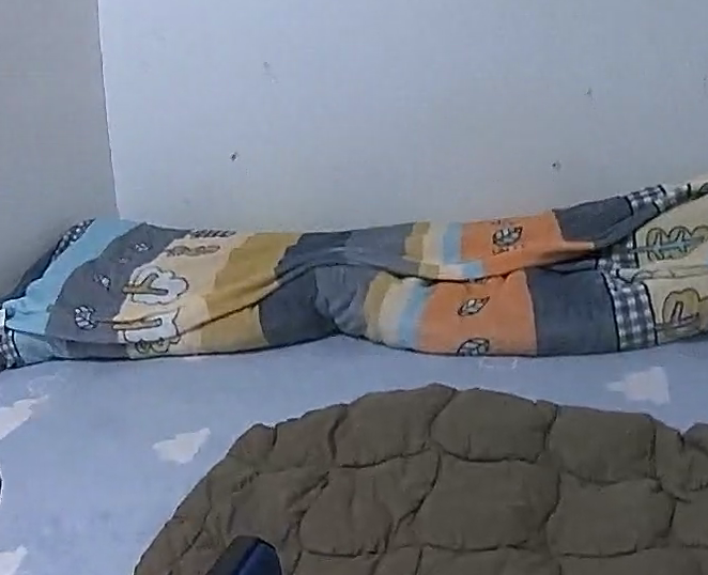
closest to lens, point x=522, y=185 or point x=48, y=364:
point x=48, y=364
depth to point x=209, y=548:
48.3 cm
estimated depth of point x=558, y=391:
83.0 cm
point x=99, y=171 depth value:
160.2 cm
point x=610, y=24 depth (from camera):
122.8 cm
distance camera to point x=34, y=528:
67.5 cm
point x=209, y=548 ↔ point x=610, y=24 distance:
123.7 cm
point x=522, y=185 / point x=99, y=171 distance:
105.5 cm
